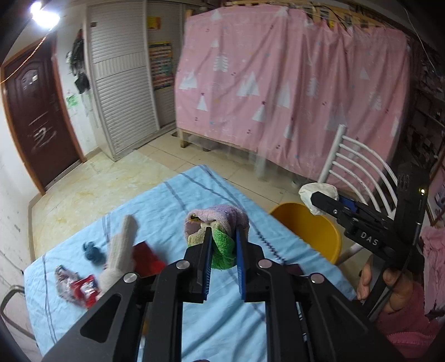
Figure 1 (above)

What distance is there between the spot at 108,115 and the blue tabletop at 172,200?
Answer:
6.0 feet
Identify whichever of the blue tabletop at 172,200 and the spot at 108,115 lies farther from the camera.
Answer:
The spot at 108,115
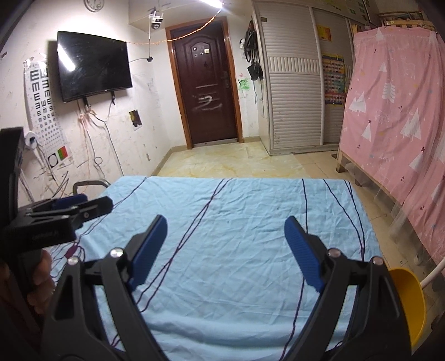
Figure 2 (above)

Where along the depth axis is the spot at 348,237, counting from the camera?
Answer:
0.6 feet
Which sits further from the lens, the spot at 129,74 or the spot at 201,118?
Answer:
The spot at 201,118
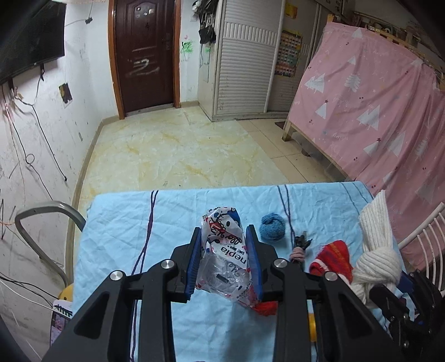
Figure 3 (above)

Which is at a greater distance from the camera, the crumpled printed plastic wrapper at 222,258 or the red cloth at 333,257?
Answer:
The red cloth
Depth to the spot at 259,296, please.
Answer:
0.2 feet
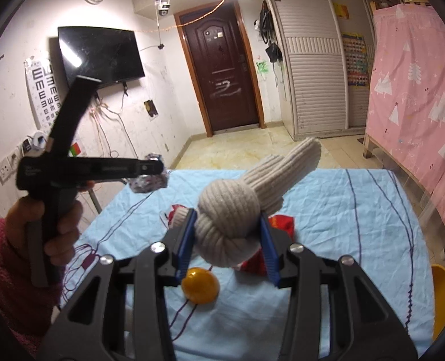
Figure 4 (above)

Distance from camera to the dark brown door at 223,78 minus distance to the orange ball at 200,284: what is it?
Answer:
6.8 feet
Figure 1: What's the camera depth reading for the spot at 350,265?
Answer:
2.8 feet
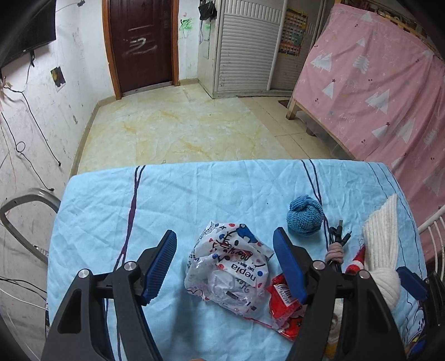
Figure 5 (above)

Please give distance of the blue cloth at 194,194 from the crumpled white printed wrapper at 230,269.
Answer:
0.3 feet
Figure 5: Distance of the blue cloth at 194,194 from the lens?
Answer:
0.5 feet
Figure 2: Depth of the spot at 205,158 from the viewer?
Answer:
7.6 feet
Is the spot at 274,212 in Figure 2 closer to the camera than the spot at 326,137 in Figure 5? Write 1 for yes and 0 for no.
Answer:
1
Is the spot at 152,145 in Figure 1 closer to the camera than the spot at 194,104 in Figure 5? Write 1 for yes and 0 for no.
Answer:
0
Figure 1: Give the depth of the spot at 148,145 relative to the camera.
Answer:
6.6 feet
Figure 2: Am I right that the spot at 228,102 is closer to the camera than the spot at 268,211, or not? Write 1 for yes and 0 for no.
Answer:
0
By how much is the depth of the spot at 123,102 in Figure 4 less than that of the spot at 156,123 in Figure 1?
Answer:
2.7 feet
